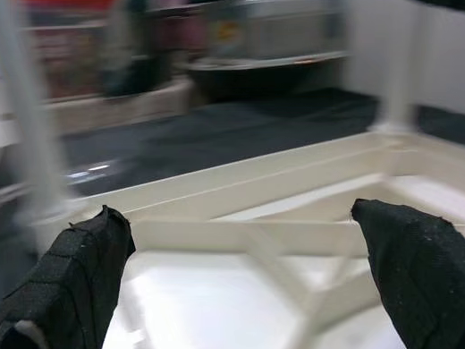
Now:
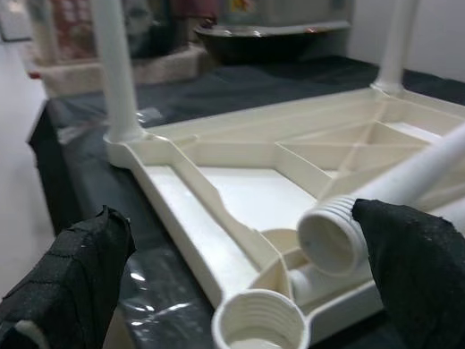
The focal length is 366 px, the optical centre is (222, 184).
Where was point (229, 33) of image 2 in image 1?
[214, 67]
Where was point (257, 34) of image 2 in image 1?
[244, 67]
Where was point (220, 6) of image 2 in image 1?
[206, 38]
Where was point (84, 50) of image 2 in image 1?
[59, 89]
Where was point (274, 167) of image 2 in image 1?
[247, 252]
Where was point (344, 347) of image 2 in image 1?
out of view
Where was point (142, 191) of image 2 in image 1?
hidden
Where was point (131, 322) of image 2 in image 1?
out of view
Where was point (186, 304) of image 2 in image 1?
out of view
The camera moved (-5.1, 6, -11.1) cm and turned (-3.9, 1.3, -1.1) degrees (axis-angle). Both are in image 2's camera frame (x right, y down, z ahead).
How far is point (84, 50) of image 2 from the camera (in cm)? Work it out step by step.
Match in image 1: (59, 89)
Lens distortion: small
With the camera's turn undone = (59, 89) rotated by (3.9, -1.3, 1.1) degrees = (48, 57)
Disparity in x = 48 - 84 = -36 px
Pixels from centre = 48 - 222 = -174 px
Depth = (focal length * move right - pixels from centre * move ahead) / disparity = (366 * (-5.1) - (-174) * (-11.1)) / (-36) = (-1866.6 - 1931.4) / (-36) = -3798 / (-36) = 105.5 cm
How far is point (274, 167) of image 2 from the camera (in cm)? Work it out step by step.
Match in image 1: (247, 252)
Lens distortion: small
With the camera's turn undone = (247, 252) rotated by (3.9, -1.3, 1.1) degrees = (237, 227)
Disparity in y = 227 - 167 = 60 px
Pixels from centre = 227 - 184 = 43 px
Depth = (focal length * move down - pixels from centre * move ahead) / disparity = (366 * 6 - 43 * (-11.1)) / 60 = (2196 - (-477.3)) / 60 = 2673.3 / 60 = 44.6 cm
